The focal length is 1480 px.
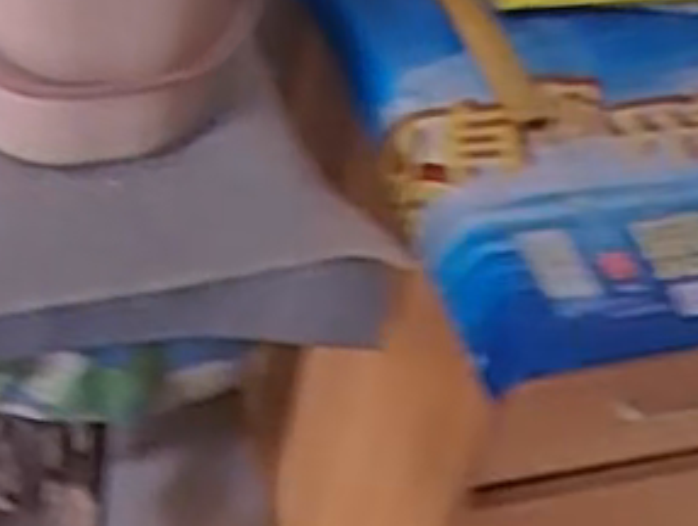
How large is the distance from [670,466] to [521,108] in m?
0.342

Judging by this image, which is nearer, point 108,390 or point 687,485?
point 108,390

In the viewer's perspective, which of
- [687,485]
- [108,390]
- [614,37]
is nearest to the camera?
[108,390]

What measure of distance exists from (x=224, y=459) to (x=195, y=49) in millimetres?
865

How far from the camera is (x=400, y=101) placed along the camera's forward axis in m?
1.055

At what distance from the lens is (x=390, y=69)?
1.063m

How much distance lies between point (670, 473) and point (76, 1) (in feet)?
2.152

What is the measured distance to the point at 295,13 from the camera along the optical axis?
1.047 metres

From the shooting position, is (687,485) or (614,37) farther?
(687,485)

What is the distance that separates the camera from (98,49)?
822mm

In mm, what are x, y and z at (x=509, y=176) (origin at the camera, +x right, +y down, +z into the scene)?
(106, -58, 1003)

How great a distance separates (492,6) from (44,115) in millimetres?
384

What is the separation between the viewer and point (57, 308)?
0.873 meters

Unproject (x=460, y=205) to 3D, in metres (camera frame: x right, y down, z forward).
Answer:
(0.072, -0.038, 0.987)

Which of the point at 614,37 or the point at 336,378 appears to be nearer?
the point at 614,37

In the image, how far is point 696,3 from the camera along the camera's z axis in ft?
3.683

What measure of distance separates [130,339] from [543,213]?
0.916 ft

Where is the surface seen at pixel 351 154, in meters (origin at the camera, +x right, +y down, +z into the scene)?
(0.002, -0.076, 1.040)

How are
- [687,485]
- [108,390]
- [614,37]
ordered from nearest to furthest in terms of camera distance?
[108,390], [614,37], [687,485]

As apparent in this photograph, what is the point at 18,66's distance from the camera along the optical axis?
829mm

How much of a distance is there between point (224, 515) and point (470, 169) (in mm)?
692

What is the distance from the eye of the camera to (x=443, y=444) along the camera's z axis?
46.92 inches

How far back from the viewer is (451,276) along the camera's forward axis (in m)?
0.959
